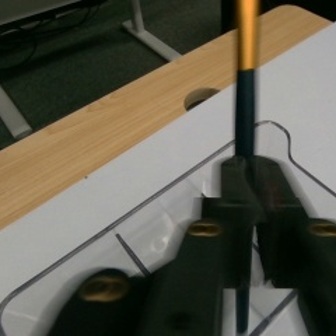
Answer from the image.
* **camera depth of the divider at pixel 131,253:** 213 mm
* **the divider at pixel 131,253 distance from the pencil at pixel 244,98:** 153 mm
* **camera depth of the pencil at pixel 244,98:** 92 mm
* **greater camera distance (the spot at pixel 185,184, the spot at pixel 311,91):** the spot at pixel 311,91
* **the spot at pixel 147,200 camera depth:** 234 mm
